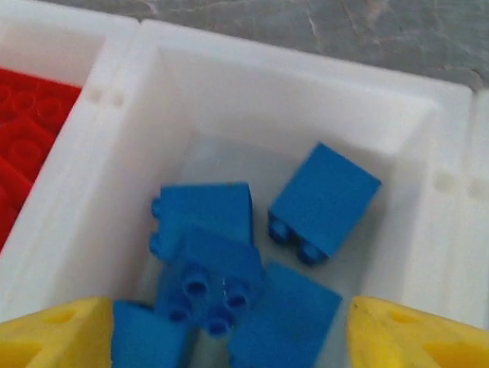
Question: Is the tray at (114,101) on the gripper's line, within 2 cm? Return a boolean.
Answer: false

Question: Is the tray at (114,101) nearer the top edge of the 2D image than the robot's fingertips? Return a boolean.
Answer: true

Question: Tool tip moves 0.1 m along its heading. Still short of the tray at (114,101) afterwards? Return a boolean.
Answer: false

